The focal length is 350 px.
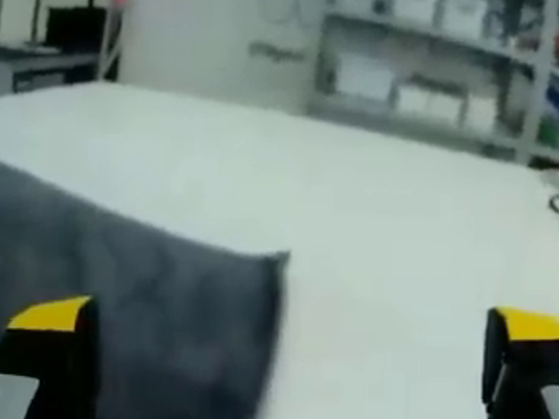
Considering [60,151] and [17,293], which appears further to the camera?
[60,151]

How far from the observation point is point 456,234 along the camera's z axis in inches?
17.45

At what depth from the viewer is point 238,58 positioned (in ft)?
8.527

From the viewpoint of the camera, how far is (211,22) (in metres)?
2.500

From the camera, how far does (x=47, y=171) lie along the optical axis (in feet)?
1.324

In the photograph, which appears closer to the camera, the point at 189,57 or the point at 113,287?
the point at 113,287

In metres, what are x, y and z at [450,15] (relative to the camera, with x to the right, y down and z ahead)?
(1.021, -1.105, 1.654)

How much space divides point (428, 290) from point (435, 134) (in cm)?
249.0

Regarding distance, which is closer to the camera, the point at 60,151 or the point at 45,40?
the point at 60,151

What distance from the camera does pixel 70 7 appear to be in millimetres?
2889

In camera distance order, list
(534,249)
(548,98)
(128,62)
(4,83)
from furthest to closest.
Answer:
(128,62)
(548,98)
(4,83)
(534,249)

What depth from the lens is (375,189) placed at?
22.15 inches

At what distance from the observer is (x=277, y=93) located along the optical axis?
8.733 feet

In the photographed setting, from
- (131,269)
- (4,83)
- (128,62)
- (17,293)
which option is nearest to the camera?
(17,293)

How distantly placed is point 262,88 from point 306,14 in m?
0.691

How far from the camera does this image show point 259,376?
0.680 ft

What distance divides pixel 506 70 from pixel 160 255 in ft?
9.575

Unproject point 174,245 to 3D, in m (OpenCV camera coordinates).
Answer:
(-0.098, 0.037, 0.323)

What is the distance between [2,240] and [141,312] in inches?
6.41

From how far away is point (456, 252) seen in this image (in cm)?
39.7

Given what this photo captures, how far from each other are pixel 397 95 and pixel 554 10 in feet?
4.234

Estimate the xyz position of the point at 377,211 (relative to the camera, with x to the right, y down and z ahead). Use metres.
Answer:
(0.138, 0.005, 0.483)

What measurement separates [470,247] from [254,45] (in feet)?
8.379
